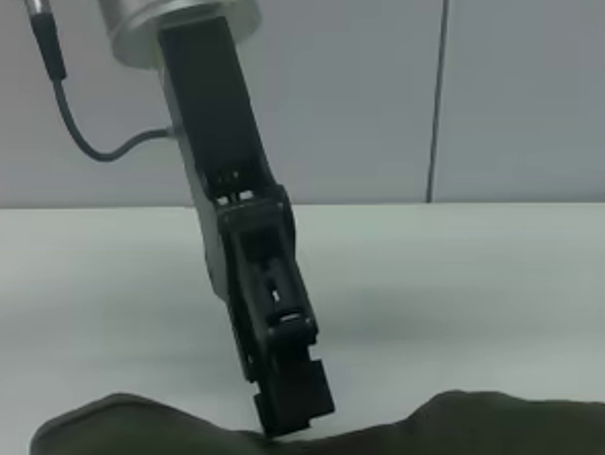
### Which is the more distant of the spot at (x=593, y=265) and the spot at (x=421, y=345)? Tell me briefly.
The farther one is the spot at (x=593, y=265).

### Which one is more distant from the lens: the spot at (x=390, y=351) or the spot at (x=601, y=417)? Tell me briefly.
The spot at (x=390, y=351).

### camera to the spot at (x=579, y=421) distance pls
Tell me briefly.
Looks like 48.9 centimetres.

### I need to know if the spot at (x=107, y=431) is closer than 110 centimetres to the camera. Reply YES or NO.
YES

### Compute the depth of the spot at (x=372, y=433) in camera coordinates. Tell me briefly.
Its depth is about 48.6 centimetres.

